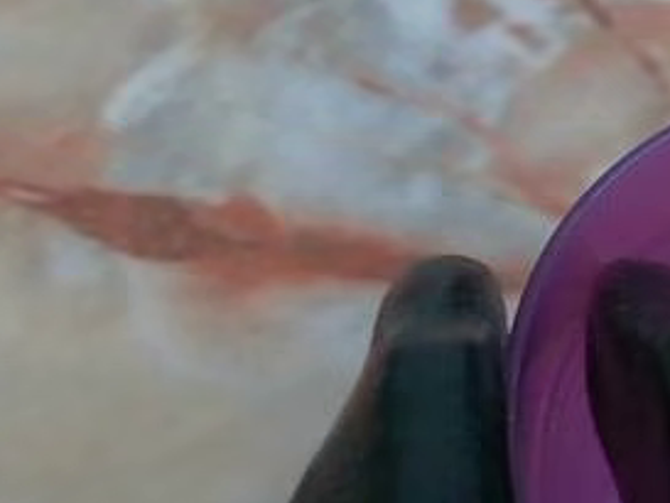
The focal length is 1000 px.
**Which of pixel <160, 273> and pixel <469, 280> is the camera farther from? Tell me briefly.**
pixel <160, 273>

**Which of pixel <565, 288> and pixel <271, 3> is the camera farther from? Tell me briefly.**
pixel <271, 3>

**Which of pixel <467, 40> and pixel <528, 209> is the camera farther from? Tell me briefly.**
pixel <467, 40>

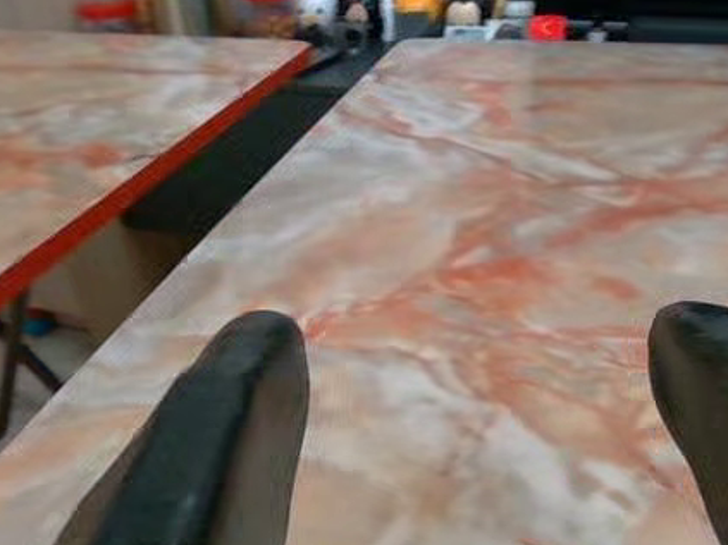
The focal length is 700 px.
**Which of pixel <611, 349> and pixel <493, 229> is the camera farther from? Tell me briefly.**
pixel <493, 229>

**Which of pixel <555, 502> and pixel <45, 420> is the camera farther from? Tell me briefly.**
pixel <45, 420>

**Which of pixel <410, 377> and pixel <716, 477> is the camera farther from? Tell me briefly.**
pixel <410, 377>

